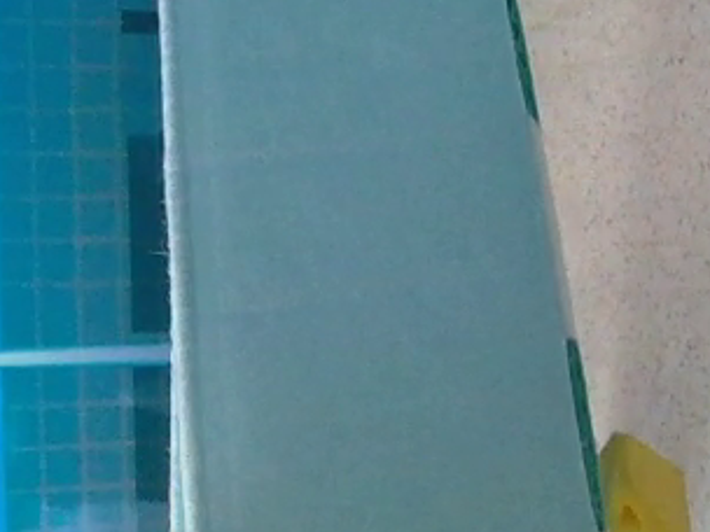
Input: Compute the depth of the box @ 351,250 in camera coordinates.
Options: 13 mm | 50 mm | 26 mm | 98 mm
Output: 98 mm
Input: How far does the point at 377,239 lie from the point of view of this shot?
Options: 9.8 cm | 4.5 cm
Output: 9.8 cm
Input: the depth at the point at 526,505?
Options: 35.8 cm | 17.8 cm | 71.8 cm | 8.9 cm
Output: 8.9 cm
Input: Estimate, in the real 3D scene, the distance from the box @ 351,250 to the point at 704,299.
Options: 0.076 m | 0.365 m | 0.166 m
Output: 0.365 m
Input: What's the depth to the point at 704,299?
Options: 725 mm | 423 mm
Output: 423 mm
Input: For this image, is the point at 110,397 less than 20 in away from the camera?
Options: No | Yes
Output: No
